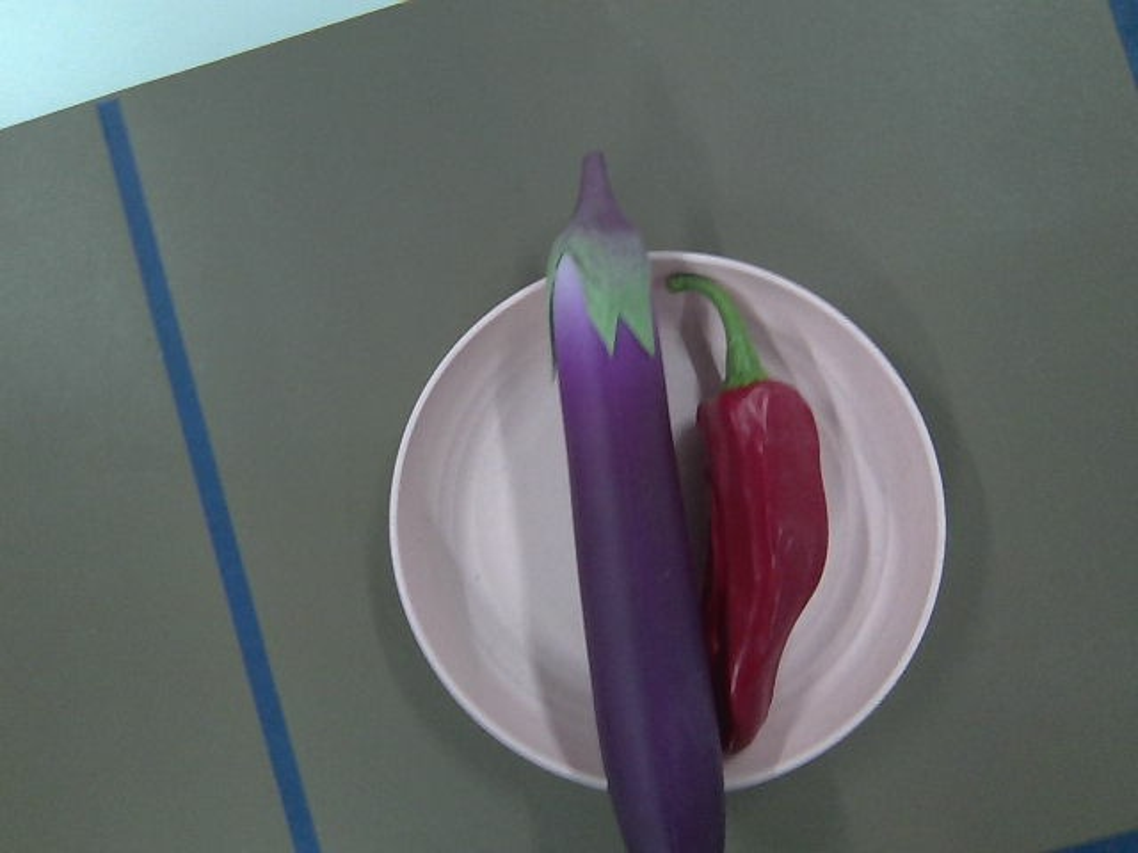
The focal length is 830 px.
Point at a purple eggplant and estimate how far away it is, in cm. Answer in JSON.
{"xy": [653, 701], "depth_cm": 26.8}
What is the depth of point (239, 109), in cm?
34.7
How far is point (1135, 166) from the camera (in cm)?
32.9
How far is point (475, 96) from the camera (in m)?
0.343
